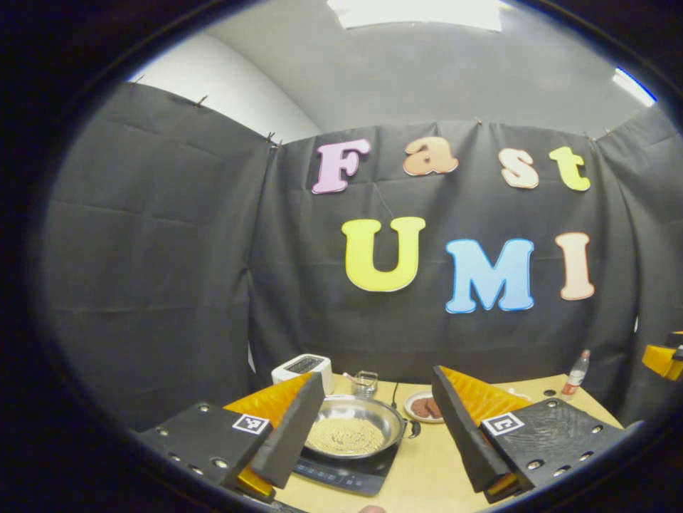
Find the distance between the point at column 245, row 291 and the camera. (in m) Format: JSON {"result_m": 0.488}
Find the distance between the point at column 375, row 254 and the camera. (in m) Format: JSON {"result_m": 0.390}
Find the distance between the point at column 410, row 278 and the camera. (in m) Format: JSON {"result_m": 0.355}
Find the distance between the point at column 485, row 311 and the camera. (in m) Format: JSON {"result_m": 0.300}
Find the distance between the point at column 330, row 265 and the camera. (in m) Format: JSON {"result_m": 0.428}
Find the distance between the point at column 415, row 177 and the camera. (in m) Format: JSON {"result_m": 0.379}
